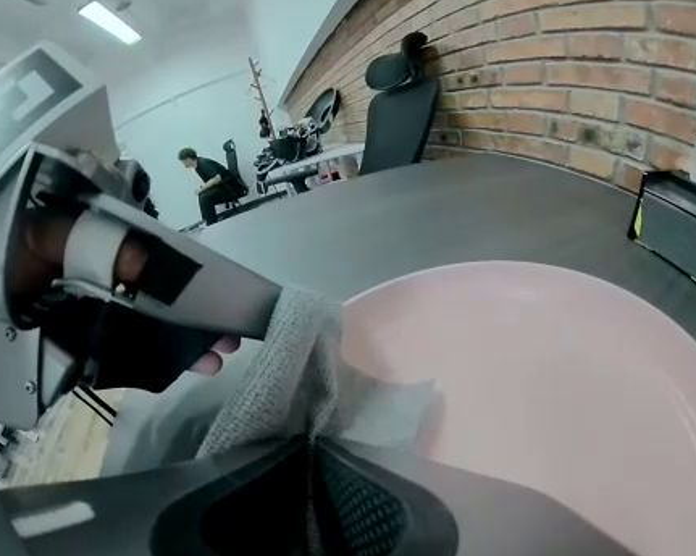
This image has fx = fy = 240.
The surface at [452, 138] is at a depth of 77.9 centimetres.
Checking the surface at [155, 155] against the surface at [528, 435], the one with less depth is the surface at [528, 435].
Relative to the camera, the surface at [241, 244] sits at a depth of 36.0 centimetres.
Seen from the camera, the surface at [262, 91] lies further off than the surface at [527, 293] by about 187.2 centimetres.
The z-distance from the camera to the surface at [352, 151] is 122.7 centimetres.
The segment joining the surface at [241, 244] and the surface at [262, 91] has a length of 249.0 centimetres.
